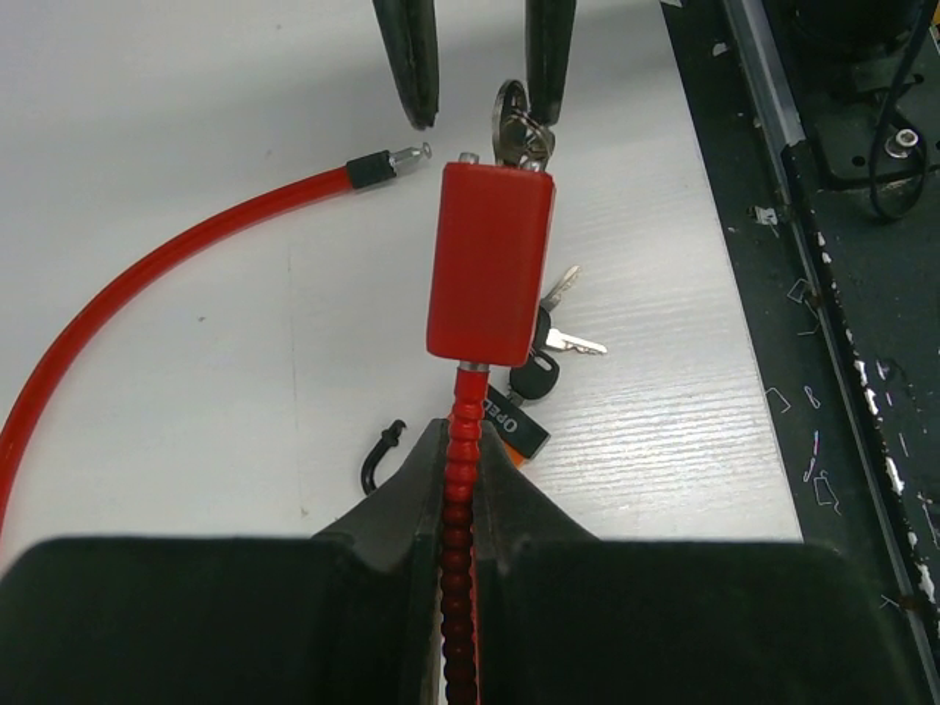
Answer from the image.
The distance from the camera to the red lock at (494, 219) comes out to 3.4in.
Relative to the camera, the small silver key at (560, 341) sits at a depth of 11.5in.
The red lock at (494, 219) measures 0.7in across.
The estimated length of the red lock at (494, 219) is 1.2in.
